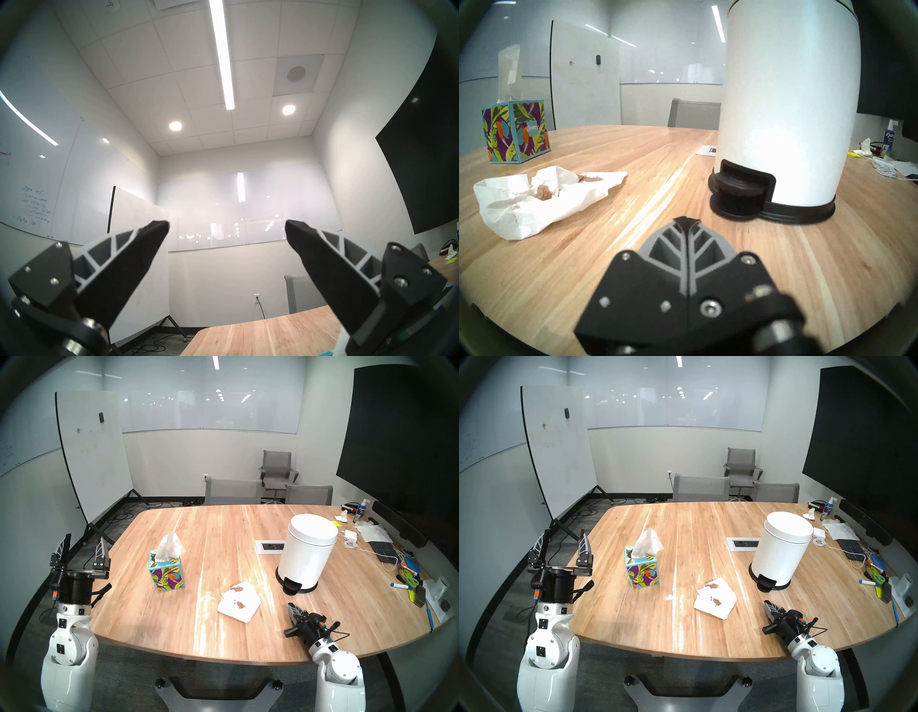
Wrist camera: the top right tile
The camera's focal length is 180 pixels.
camera range to the colourful tissue box at pixel (516, 130): 11.6 inches.
camera range to the white pedal bin at pixel (787, 99): 5.7 inches.
camera range to point (636, 144): 20.0 inches.
camera range to point (570, 282): 3.9 inches.
camera range to point (597, 39): 78.7 inches.
